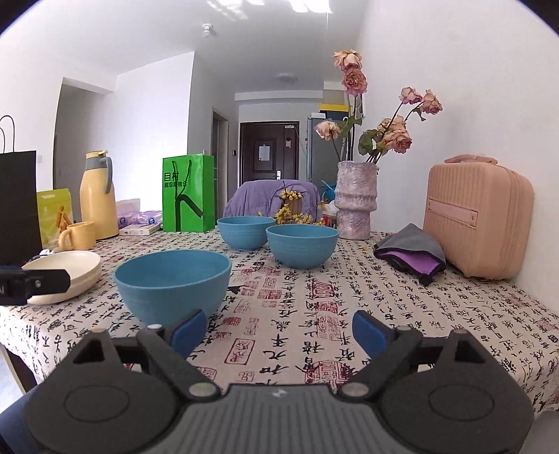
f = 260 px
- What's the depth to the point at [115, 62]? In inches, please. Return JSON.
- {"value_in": 88.6}
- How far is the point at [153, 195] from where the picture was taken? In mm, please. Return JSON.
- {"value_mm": 3009}
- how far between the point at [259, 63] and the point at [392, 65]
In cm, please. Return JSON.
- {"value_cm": 259.9}
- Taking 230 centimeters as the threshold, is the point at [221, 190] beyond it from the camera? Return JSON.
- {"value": true}
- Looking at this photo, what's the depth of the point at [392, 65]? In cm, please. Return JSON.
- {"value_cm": 116.0}
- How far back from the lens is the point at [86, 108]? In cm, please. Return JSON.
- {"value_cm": 276.2}
